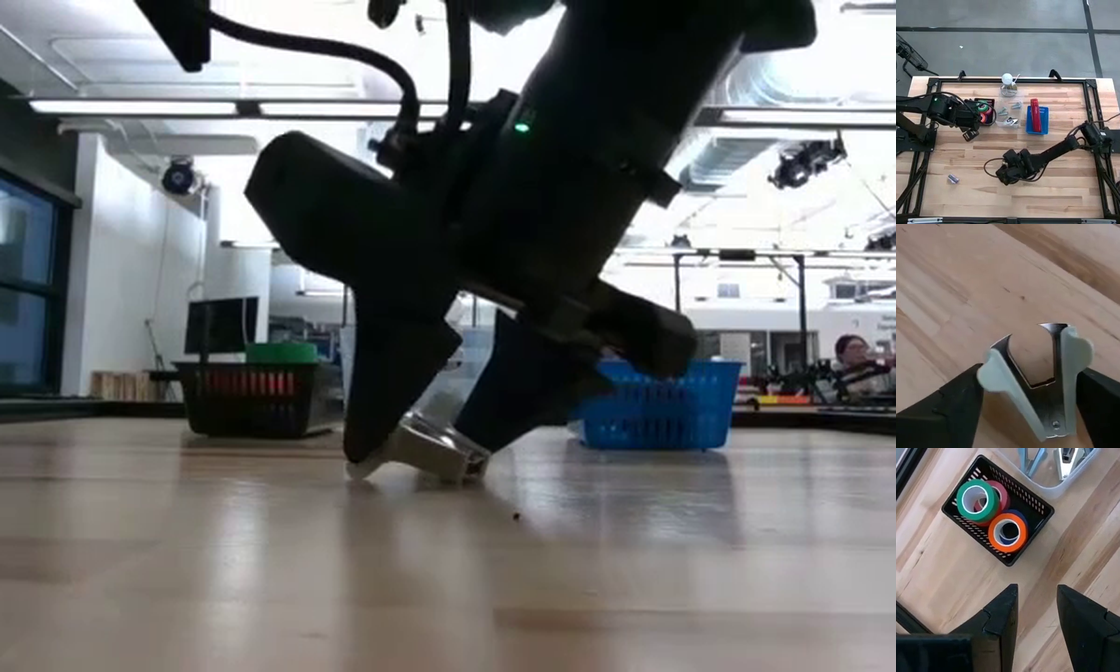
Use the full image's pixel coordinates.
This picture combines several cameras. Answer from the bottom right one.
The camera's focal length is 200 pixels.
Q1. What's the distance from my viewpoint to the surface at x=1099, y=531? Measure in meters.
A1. 0.329 m

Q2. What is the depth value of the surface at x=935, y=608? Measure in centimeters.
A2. 40.3 cm

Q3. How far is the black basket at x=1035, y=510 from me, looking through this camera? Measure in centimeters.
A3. 34.9 cm

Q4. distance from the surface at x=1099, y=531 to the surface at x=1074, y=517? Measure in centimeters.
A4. 4.6 cm

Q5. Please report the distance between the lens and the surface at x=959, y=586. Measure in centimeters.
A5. 39.2 cm

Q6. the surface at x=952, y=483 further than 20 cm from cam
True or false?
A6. true

